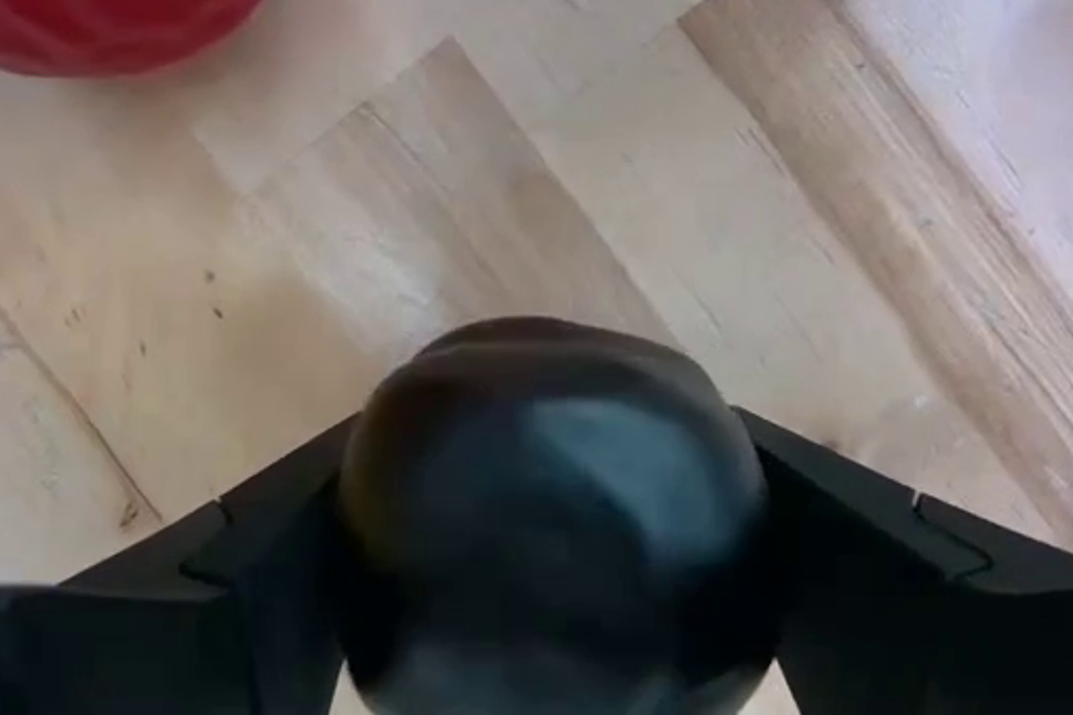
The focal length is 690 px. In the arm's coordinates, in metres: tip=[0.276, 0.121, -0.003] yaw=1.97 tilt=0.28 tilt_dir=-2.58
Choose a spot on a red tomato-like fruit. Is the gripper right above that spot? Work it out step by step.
Red tomato-like fruit: pixel (47, 15)
Spot straight below the gripper: (562, 447)
Gap right in the image ~ -0.057 m
Gap up in the image ~ 0.055 m
Image right, in the arm's axes = (cos(yaw), sin(yaw)) = (cos(1.97), sin(1.97)) = (-0.389, 0.921)
Image up, in the arm's axes = (-sin(yaw), cos(yaw)) = (-0.921, -0.389)
Move = gap right * image right + gap up * image up = -0.057 * (-0.389, 0.921) + 0.055 * (-0.921, -0.389) = (-0.028, -0.074) m
Goal = tip + move = (0.276, 0.121) + (-0.028, -0.074) = (0.248, 0.047) m
Distance to move = sqrt((-0.028)**2 + (-0.074)**2) = 0.079 m
Lined up (within 0.02 m)? 0.079 >= 0.02, so no
